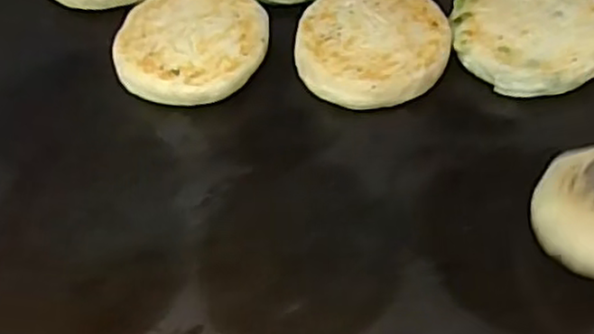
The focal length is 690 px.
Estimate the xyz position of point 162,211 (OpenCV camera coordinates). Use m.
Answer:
(-0.091, 0.030, 0.474)

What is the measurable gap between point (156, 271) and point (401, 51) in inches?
9.21

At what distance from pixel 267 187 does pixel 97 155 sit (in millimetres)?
136

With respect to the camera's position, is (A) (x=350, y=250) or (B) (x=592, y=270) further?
(A) (x=350, y=250)

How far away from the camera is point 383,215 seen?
453 mm

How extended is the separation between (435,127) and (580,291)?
153 mm

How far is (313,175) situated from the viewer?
1.567 feet

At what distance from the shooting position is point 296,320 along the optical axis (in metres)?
0.416

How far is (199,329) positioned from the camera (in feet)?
1.380

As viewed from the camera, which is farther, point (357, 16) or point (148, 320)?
point (357, 16)

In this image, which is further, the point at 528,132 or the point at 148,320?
the point at 528,132

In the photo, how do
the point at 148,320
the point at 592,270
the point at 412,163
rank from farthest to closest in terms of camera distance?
the point at 412,163 → the point at 148,320 → the point at 592,270

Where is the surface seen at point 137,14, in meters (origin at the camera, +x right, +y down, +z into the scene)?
(-0.130, -0.124, 0.562)

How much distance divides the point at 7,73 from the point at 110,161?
14.6 cm

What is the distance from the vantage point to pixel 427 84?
1.654ft

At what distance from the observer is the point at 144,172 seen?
499 millimetres

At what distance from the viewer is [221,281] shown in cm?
43.5

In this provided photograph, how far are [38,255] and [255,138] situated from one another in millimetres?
165

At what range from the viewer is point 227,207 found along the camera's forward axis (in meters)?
0.468

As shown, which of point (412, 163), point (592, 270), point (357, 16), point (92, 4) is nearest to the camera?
point (592, 270)

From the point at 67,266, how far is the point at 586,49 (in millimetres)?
400

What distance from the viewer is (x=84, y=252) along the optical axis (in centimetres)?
45.8

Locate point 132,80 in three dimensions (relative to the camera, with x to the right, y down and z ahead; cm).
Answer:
(-12.5, -6.6, 52.4)
